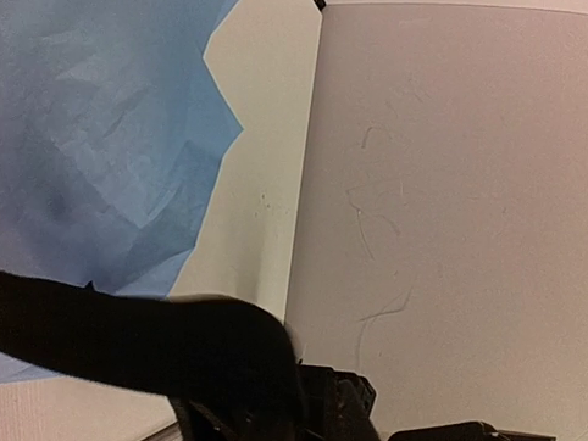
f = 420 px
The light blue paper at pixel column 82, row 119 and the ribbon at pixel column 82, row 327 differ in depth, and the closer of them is the ribbon.
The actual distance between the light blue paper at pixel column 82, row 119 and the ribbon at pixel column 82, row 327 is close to 20.4 cm.
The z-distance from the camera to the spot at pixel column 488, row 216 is 69.5 cm.
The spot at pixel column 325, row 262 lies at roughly 78.9 cm from the camera.
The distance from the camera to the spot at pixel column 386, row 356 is 74.0 cm.
